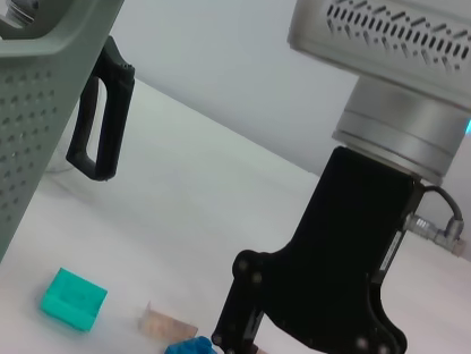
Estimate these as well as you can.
the teal block seen at [74, 298] grip opening (centimetres): 3.1
the teal block seen at [74, 298] depth estimate (centimetres): 39.2
